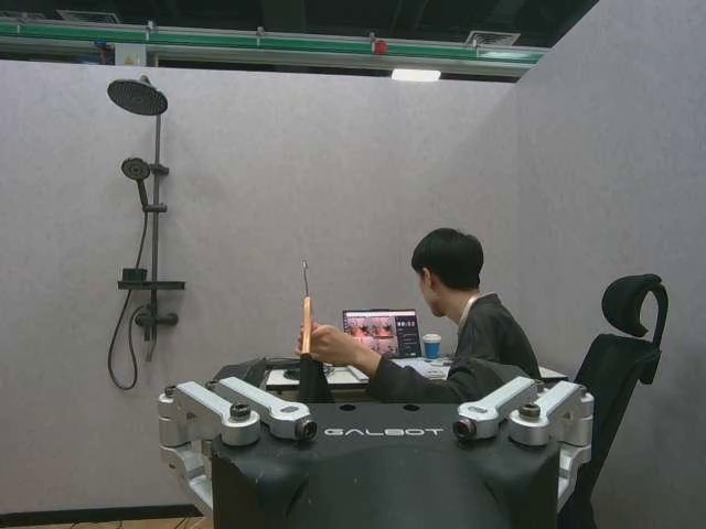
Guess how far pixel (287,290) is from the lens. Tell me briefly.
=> Approximately 6.9 ft.
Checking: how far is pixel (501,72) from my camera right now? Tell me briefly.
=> Its depth is about 13.2 ft.
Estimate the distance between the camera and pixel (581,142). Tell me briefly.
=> I'd estimate 5.6 ft.
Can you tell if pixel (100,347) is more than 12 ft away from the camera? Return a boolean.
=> False
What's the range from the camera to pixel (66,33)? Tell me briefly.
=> About 11.7 ft from the camera.
